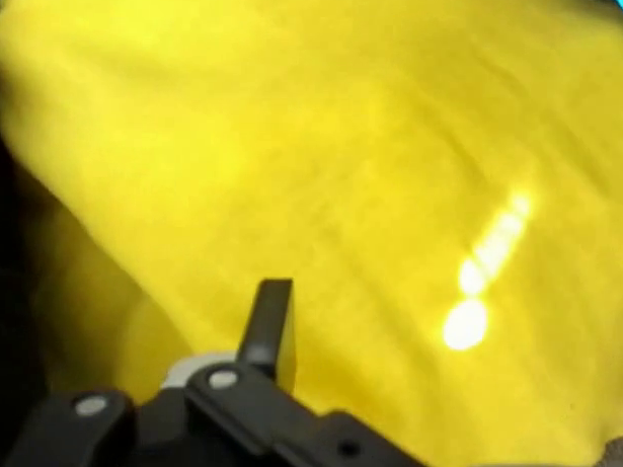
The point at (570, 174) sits 214 millimeters from the camera.
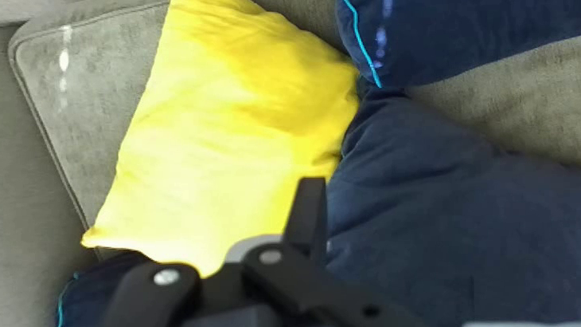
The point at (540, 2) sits 635 millimeters from the camera.
